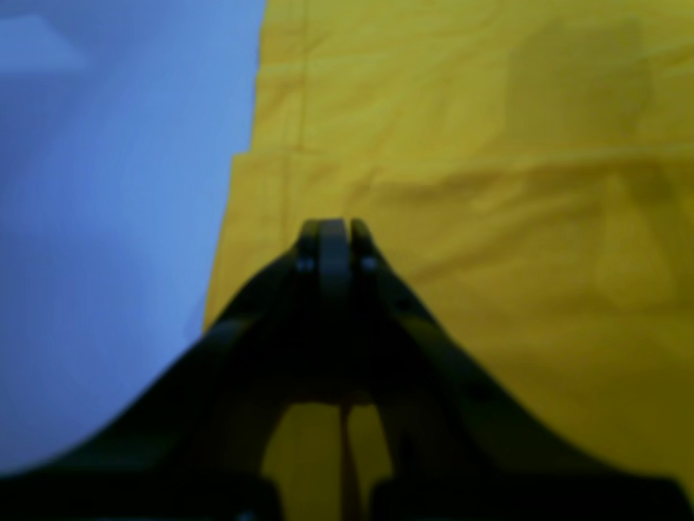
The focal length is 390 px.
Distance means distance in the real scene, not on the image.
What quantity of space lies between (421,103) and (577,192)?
2.99 inches

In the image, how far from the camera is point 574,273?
0.13 metres

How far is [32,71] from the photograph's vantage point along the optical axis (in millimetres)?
201

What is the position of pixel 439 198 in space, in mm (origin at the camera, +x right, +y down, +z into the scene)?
(33, -23, 145)

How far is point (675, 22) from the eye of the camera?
174 mm

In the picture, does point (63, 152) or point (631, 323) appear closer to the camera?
point (631, 323)

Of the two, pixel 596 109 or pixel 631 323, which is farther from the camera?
pixel 596 109

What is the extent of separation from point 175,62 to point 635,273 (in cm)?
21.3

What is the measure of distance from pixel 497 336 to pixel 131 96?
190 millimetres

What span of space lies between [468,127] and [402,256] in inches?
2.94

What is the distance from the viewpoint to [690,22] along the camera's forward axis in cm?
17.2

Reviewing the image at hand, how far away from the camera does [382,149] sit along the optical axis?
0.564ft

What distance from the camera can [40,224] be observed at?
15.8cm

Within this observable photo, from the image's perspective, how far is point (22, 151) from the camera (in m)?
0.18

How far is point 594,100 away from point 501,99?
3.8 cm

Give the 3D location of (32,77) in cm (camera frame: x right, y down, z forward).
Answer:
(-16.5, -9.6, 19.9)

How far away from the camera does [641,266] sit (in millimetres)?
131

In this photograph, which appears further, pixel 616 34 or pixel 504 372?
pixel 616 34

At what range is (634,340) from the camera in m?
0.12

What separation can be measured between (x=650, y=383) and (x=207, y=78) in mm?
208

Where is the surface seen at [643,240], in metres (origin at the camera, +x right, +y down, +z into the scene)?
(0.100, -0.007, 0.135)
